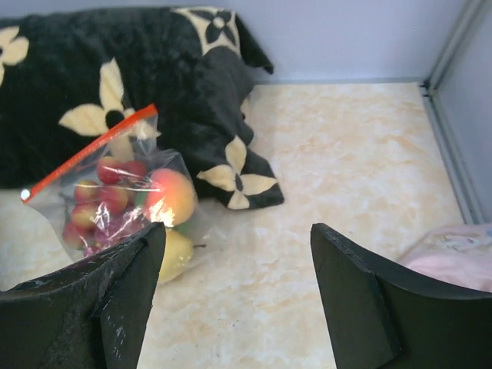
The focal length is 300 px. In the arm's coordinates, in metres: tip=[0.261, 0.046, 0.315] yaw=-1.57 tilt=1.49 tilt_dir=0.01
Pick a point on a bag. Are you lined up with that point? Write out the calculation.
Bag: pixel (120, 184)
Spot straight below the gripper: (263, 335)
Gap right in the picture ≈ -0.180 m
Gap up in the picture ≈ 0.166 m
Picture right, in the arm's axes = (cos(yaw), sin(yaw)) = (cos(-1.57), sin(-1.57)) = (0.001, -1.000)
Picture up, in the arm's axes = (-sin(yaw), cos(yaw)) = (1.000, 0.001)
Move = gap right × picture right + gap up × picture up = -0.180 × (0.001, -1.000) + 0.166 × (1.000, 0.001) = (0.166, 0.180) m
Target = tip + move = (0.261, 0.046) + (0.166, 0.180) = (0.427, 0.226) m
Length of the move = √(0.166² + 0.180²) = 0.245 m
Lined up (within 0.02 m)? 0.245 ≥ 0.02, so no
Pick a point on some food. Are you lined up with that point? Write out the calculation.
Food: pixel (178, 253)
Spot straight below the gripper: (263, 335)
Gap right in the picture ≈ -0.109 m
Gap up in the picture ≈ 0.094 m
Picture right, in the arm's axes = (cos(yaw), sin(yaw)) = (cos(-1.57), sin(-1.57)) = (0.001, -1.000)
Picture up, in the arm's axes = (-sin(yaw), cos(yaw)) = (1.000, 0.001)
Move = gap right × picture right + gap up × picture up = -0.109 × (0.001, -1.000) + 0.094 × (1.000, 0.001) = (0.094, 0.109) m
Target = tip + move = (0.261, 0.046) + (0.094, 0.109) = (0.355, 0.155) m
Length of the move = √(0.094² + 0.109²) = 0.144 m
Lined up (within 0.02 m)? 0.144 ≥ 0.02, so no
